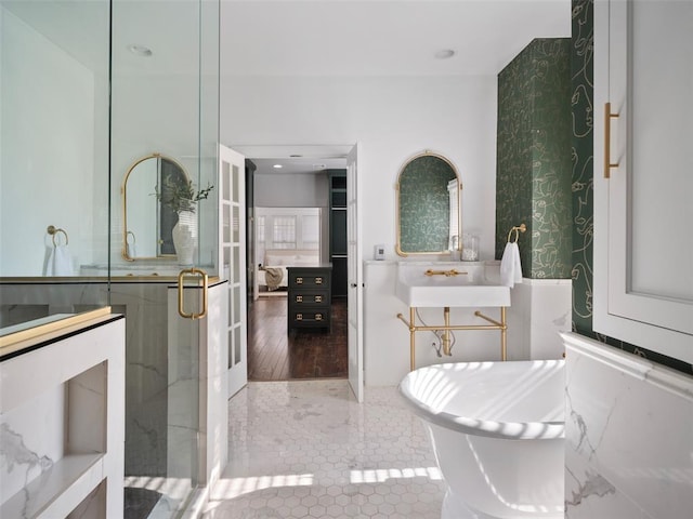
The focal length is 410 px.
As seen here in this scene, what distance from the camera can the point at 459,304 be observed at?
2855 millimetres

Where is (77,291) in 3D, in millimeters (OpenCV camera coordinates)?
(-611, 73, 920)

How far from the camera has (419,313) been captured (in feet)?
10.8

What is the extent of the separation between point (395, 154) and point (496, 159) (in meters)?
0.84

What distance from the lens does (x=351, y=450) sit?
7.39 feet

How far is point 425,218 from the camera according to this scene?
11.1 ft

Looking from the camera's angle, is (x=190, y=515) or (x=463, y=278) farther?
(x=463, y=278)

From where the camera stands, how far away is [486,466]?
5.06ft

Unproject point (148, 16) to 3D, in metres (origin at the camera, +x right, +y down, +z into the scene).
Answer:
(-0.65, -0.80, 1.33)

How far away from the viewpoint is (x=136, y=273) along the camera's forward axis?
4.35 feet

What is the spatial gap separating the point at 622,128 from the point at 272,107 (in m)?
2.86

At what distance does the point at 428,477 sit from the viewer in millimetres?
1997

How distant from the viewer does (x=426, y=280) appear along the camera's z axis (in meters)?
3.24

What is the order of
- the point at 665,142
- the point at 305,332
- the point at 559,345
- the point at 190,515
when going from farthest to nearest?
the point at 305,332
the point at 559,345
the point at 190,515
the point at 665,142

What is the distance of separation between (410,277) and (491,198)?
0.95 metres

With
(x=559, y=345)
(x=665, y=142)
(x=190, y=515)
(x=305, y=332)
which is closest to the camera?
(x=665, y=142)

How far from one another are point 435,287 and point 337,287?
188 inches

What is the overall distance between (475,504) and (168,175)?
1.72 metres

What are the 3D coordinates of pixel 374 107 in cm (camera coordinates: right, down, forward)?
(23, -125, 333)

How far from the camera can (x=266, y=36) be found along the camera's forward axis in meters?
2.72

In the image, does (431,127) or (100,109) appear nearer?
(100,109)

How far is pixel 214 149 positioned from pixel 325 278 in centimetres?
329

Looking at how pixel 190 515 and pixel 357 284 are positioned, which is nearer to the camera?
pixel 190 515
